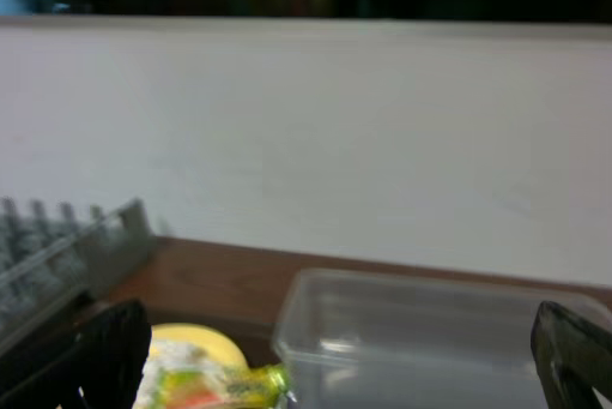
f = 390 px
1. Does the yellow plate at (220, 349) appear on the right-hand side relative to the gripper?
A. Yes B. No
B.
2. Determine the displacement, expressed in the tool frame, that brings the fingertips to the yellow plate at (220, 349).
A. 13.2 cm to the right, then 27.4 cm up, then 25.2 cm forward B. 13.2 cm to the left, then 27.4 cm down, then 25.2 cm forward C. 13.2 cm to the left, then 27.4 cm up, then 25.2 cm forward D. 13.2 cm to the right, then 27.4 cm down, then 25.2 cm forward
B.
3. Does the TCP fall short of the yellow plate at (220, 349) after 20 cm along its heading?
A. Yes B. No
A.
